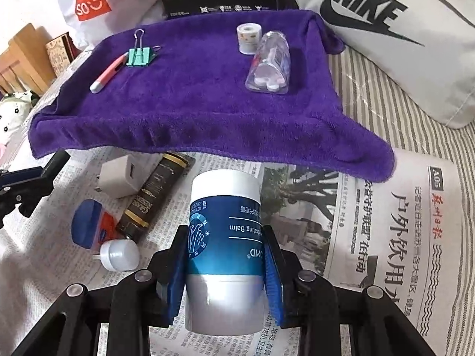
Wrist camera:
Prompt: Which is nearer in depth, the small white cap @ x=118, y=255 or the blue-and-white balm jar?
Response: blue-and-white balm jar

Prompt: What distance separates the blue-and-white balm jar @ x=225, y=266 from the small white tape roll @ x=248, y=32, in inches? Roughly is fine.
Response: 9

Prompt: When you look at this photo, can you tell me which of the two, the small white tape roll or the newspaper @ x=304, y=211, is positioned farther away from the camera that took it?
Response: small white tape roll

